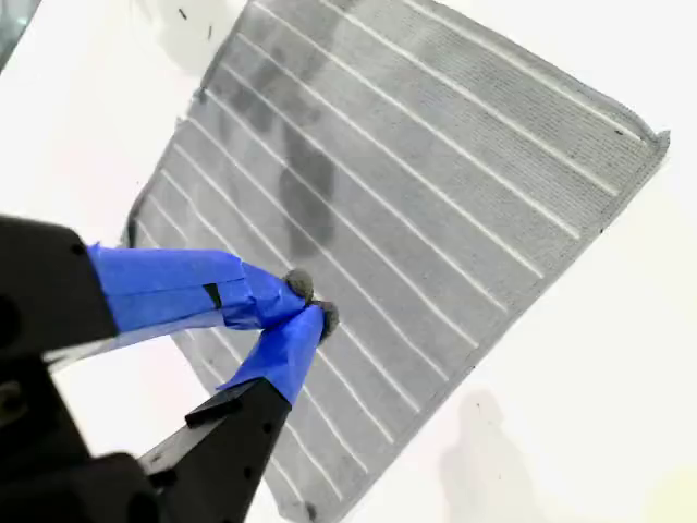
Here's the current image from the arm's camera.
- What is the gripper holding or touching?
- Apparently nothing; its fingertips are over the cloth
- Tell me which of the spot at pixel (156, 26) and the striped towel near (436, 184) sits nearer to the lens.
- The striped towel near (436, 184)
- how far away is the spot at pixel (473, 418) from the camera in this shot
- 26.0 centimeters
- What's the camera depth reading for the spot at pixel (660, 281)?
- 22.3 centimeters
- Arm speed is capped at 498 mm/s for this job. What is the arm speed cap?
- The arm speed is capped at 498 mm/s.
- Which is at less depth: the spot at pixel (636, 445) or the spot at pixel (148, 361)?
- The spot at pixel (636, 445)
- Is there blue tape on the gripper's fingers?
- Yes, the gripper's fingers are wrapped in blue tape.
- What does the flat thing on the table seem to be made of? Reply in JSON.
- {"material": "fabric"}
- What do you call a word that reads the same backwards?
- A palindrome
